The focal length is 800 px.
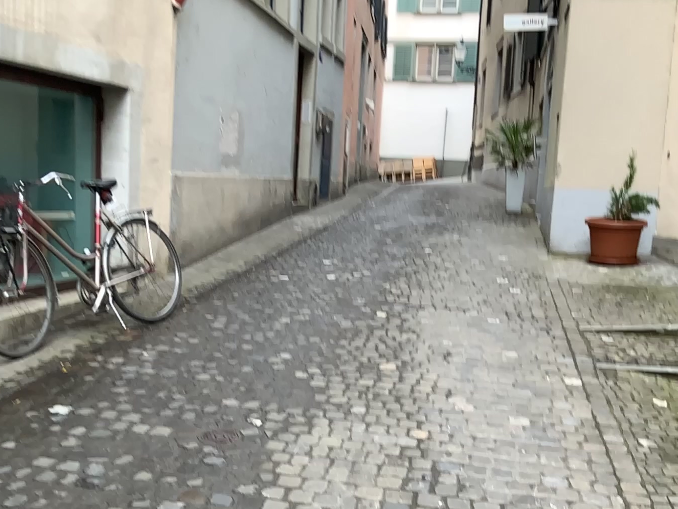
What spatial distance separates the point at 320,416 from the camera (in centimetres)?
372

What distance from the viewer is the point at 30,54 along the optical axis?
15.1 ft

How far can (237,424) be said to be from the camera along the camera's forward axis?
359 cm

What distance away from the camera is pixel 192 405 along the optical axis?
3.79 metres

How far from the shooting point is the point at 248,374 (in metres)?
4.29

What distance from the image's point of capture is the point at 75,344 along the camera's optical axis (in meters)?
4.65

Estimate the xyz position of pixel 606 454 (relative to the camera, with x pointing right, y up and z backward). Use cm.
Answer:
(116, -87, -345)

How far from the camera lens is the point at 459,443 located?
3.48m

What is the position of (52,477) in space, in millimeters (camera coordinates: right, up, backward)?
(-1064, -827, -2982)

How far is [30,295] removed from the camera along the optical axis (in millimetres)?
4498

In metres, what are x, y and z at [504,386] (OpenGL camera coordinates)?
(0.89, -0.71, -4.27)

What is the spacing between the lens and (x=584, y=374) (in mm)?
4543
